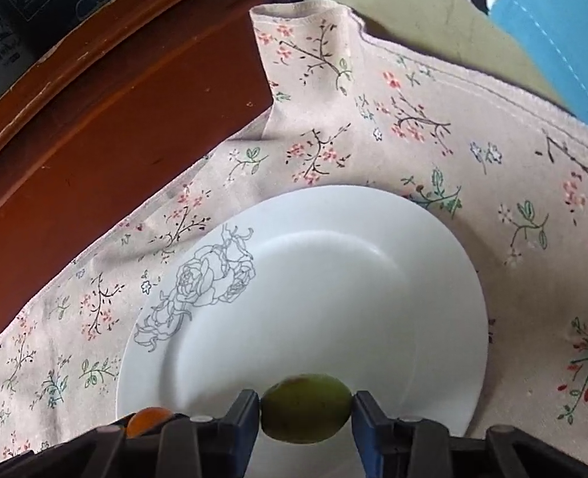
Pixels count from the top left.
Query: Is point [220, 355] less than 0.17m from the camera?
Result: no
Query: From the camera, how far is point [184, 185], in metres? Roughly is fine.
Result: Close to 0.35m.
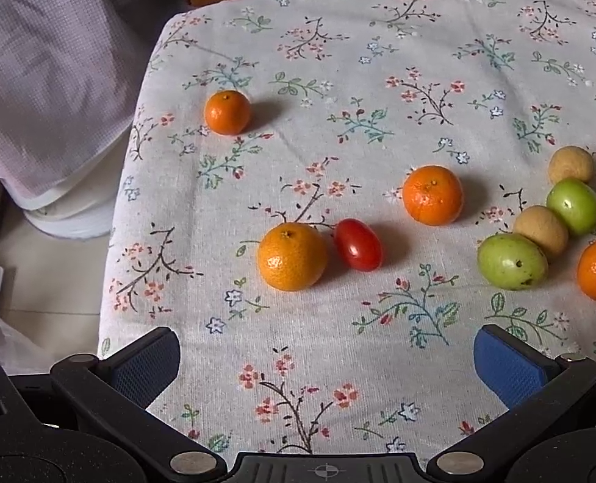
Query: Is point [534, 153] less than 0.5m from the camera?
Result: yes
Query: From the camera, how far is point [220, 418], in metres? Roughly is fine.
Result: Close to 0.20m.
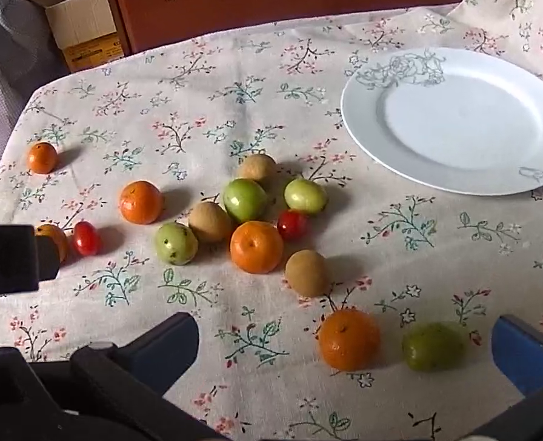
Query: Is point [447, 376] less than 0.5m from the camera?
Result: yes
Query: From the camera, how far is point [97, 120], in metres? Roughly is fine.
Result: Close to 0.43m.
